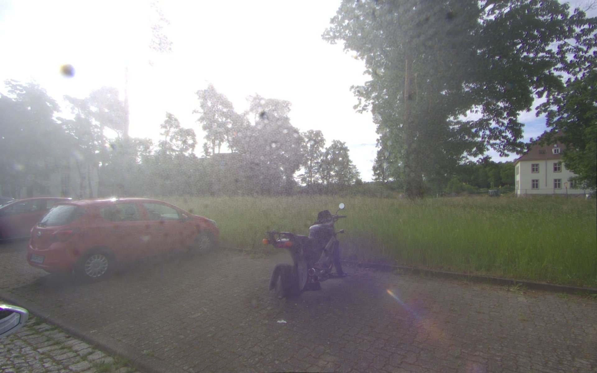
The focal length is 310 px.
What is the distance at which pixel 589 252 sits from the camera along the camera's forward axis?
16.5ft

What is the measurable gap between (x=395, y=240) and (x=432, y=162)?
1477 centimetres

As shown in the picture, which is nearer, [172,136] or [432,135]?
[432,135]

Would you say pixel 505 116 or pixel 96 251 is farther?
pixel 505 116

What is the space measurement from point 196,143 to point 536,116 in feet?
220

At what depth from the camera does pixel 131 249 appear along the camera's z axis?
20.0 feet

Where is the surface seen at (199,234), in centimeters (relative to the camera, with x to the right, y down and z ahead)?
(-246, 100, 757)

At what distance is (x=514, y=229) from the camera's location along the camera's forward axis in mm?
6597

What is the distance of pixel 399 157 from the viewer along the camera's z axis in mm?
28151

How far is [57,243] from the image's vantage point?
527cm

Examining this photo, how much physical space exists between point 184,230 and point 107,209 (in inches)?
70.8

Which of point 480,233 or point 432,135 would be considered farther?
point 432,135

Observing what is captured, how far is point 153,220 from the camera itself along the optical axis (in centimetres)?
657

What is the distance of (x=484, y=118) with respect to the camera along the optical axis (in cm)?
2447

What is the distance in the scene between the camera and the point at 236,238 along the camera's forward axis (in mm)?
8445

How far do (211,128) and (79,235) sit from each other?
1806 inches

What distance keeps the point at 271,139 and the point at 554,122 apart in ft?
143

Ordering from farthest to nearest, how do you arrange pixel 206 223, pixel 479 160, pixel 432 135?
pixel 479 160, pixel 432 135, pixel 206 223

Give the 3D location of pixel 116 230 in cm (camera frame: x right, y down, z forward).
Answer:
(-349, 71, 586)

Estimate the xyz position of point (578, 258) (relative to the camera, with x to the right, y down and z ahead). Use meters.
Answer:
(4.63, 1.06, 5.06)

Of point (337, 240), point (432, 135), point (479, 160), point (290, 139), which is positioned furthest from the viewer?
point (290, 139)

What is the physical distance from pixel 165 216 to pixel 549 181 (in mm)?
92624

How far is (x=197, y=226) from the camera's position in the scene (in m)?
7.50
